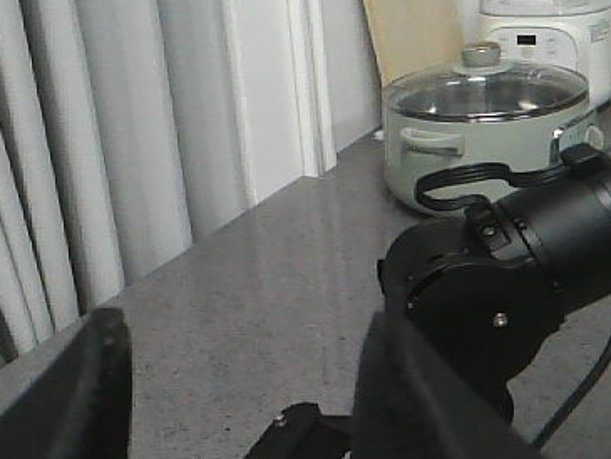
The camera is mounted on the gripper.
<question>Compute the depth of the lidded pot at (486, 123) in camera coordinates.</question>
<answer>approx. 91.6 cm</answer>
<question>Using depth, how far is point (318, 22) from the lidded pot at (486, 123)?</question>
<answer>approx. 31.6 cm</answer>
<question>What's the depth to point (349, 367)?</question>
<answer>approx. 74.7 cm</answer>
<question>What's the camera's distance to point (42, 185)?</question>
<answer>approx. 82.5 cm</answer>
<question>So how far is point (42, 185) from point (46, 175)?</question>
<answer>approx. 1.1 cm</answer>
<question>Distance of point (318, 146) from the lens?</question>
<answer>approx. 119.3 cm</answer>
